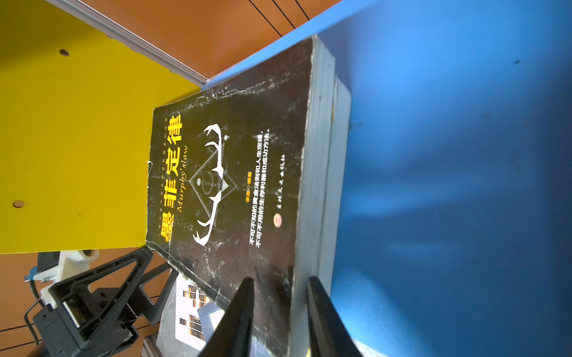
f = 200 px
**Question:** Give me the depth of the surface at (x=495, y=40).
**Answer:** About 0.086 m

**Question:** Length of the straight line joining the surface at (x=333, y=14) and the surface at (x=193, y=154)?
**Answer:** About 0.150 m

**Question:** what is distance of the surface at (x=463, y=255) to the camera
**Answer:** About 0.081 m

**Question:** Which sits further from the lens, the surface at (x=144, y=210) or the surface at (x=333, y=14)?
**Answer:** The surface at (x=144, y=210)

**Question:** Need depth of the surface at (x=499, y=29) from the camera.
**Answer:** About 0.086 m

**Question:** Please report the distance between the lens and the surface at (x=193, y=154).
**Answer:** About 0.173 m

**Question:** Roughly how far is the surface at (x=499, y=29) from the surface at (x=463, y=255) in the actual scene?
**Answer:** About 0.091 m

